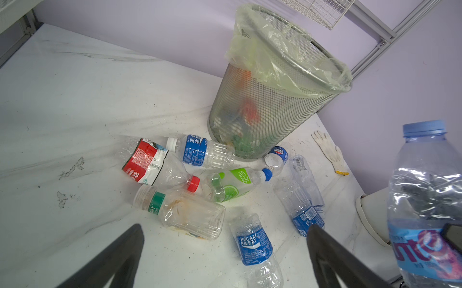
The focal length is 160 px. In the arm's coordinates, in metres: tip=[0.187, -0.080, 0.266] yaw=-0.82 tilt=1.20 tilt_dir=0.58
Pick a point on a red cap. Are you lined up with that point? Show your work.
Red cap: pixel (193, 186)
Where the gripper would land, going straight down: (163, 271)
Gap right in the image: about 0.026 m
Gap up in the image: about 0.132 m
Image right, in the arm's axes = (cos(yaw), sin(yaw)) = (cos(-0.82), sin(-0.82)) = (0.682, -0.731)
Image up, in the arm's axes = (-sin(yaw), cos(yaw)) = (0.731, 0.682)
Move = gap right * image right + gap up * image up = 0.026 * (0.682, -0.731) + 0.132 * (0.731, 0.682) = (0.114, 0.071) m
Goal = tip + move = (0.187, -0.080) + (0.114, 0.071) = (0.301, -0.009) m
Distance to move = sqrt(0.114^2 + 0.071^2) = 0.134 m
Lined up (within 0.02 m)? 0.134 >= 0.02, so no
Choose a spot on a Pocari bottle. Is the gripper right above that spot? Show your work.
Pocari bottle: pixel (263, 274)
Where the gripper would land, going straight down: (163, 271)
Gap right in the image: about 0.166 m
Gap up in the image: about -0.005 m
Image right, in the arm's axes = (cos(yaw), sin(yaw)) = (cos(-0.82), sin(-0.82)) = (0.682, -0.731)
Image up, in the arm's axes = (-sin(yaw), cos(yaw)) = (0.731, 0.682)
Move = gap right * image right + gap up * image up = 0.166 * (0.682, -0.731) + (-0.005) * (0.731, 0.682) = (0.110, -0.125) m
Goal = tip + move = (0.187, -0.080) + (0.110, -0.125) = (0.297, -0.205) m
Distance to move = sqrt(0.110^2 + (-0.125)^2) = 0.167 m
Lined up (within 0.02 m)? 0.167 >= 0.02, so no
